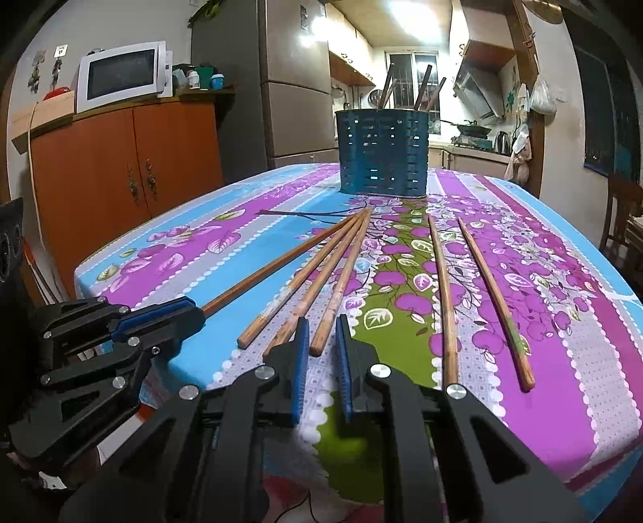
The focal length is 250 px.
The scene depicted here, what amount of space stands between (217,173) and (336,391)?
1.13 m

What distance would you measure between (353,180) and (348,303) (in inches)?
11.16

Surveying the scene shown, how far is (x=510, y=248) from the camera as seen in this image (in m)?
0.20

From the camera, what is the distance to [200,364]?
11.3 cm

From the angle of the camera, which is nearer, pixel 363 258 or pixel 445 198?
pixel 363 258

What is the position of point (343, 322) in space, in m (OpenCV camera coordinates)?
(0.010, 0.026, 0.114)

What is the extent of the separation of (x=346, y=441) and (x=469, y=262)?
0.17 metres

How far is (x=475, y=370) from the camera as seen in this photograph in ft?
0.32

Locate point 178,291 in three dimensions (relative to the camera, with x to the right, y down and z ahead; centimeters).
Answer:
(-11.7, 2.1, 17.6)

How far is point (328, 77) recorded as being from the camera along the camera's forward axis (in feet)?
3.71

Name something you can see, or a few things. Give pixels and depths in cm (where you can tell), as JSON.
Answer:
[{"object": "orange cabinet", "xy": [124, 169], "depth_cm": 59.0}, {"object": "blue slotted utensil holder", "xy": [382, 155], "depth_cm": 34.2}, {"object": "microwave", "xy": [120, 76]}, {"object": "fridge", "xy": [281, 81], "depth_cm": 84.4}]

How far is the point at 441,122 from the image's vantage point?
281.3cm

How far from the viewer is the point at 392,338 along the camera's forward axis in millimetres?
125

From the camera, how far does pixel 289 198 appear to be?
0.40 metres

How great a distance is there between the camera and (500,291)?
0.15m

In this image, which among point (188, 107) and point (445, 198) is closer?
point (445, 198)

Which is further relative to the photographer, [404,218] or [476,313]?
[404,218]

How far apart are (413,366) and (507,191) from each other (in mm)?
568
